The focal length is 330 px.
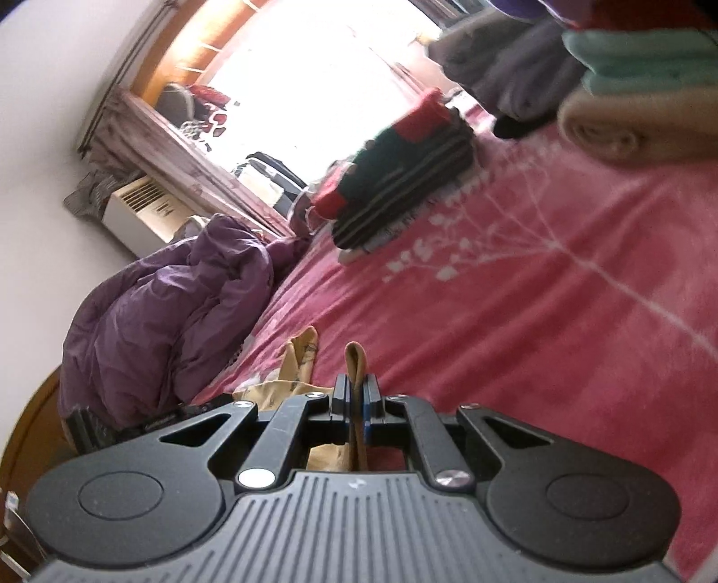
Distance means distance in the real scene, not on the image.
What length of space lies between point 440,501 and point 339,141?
351.1 cm

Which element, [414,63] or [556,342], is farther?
[414,63]

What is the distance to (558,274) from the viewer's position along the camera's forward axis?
0.518ft

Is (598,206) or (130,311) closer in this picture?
(598,206)

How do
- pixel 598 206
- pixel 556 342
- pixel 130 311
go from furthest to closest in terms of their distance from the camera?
pixel 130 311
pixel 598 206
pixel 556 342

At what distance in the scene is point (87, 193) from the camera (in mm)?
1810

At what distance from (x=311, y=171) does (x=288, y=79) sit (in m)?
1.075

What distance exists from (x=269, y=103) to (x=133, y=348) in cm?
311.6

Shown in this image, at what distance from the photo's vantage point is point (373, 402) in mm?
100

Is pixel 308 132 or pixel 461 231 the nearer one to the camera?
pixel 461 231

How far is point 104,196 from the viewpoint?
1.762 m

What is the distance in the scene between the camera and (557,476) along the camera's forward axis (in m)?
0.051

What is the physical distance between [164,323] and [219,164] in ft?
5.784

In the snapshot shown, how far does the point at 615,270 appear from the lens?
12.6 cm

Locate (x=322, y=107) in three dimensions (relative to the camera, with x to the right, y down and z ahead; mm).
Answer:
(-320, -1994, 2985)

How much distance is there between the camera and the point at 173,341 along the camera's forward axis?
30.26 inches

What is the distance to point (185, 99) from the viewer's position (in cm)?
204.5

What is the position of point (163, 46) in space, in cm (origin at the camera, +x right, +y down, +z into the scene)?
(-140.1, -188.2, 159.3)

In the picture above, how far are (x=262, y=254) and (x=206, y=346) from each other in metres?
0.268

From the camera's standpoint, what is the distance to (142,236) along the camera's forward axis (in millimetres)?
1875

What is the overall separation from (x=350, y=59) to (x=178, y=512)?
363.6cm

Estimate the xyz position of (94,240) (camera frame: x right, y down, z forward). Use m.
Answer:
(-1.816, -0.436, 1.788)

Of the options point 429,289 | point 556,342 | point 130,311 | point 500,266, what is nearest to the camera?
point 556,342
